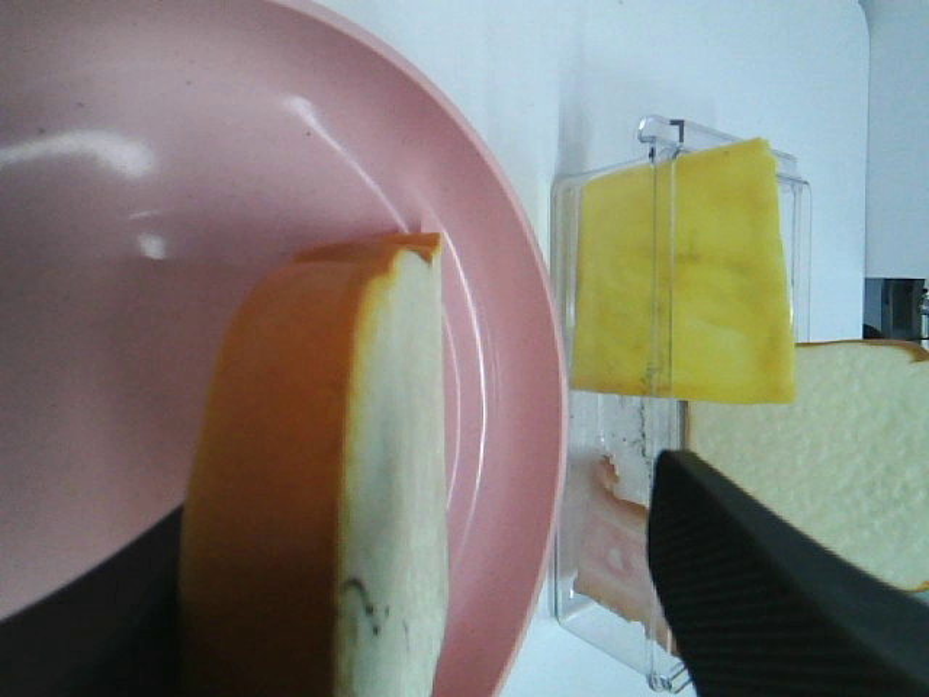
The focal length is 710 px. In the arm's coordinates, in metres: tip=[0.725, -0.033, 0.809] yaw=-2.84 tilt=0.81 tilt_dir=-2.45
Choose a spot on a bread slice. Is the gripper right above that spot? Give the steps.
Bread slice: pixel (314, 543)
Spot straight below the gripper: (235, 423)
Error right in the image ≈ -0.044 m (measured parallel to the ground, though from here the point appears right of the landing spot)
Error up in the image ≈ 0.013 m (measured parallel to the ground, though from here the point appears below the landing spot)
Image right, in the arm's axes = (cos(yaw), sin(yaw)) = (cos(-2.84), sin(-2.84)) = (-0.955, -0.297)
Image up, in the arm's axes = (-sin(yaw), cos(yaw)) = (0.297, -0.955)
Move = error right · image right + error up · image up = -0.044 · (-0.955, -0.297) + 0.013 · (0.297, -0.955) = (0.046, 0.001) m
Goal = tip + move = (0.725, -0.033) + (0.046, 0.001) = (0.771, -0.032) m
Length of the move = √(0.046² + 0.001²) = 0.046 m
Lined up (within 0.02 m)? 0.046 ≥ 0.02, so no
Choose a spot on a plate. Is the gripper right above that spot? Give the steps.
Plate: pixel (189, 141)
Spot straight below the gripper: (235, 423)
Error right in the image ≈ -0.011 m
Error up in the image ≈ 0.066 m
Image right, in the arm's axes = (cos(yaw), sin(yaw)) = (cos(-2.84), sin(-2.84)) = (-0.955, -0.297)
Image up, in the arm's axes = (-sin(yaw), cos(yaw)) = (0.297, -0.955)
Move = error right · image right + error up · image up = -0.011 · (-0.955, -0.297) + 0.066 · (0.297, -0.955) = (0.030, -0.060) m
Goal = tip + move = (0.725, -0.033) + (0.030, -0.060) = (0.755, -0.093) m
Length of the move = √(0.030² + (-0.060)²) = 0.067 m
Lined up (within 0.02 m)? 0.067 ≥ 0.02, so no
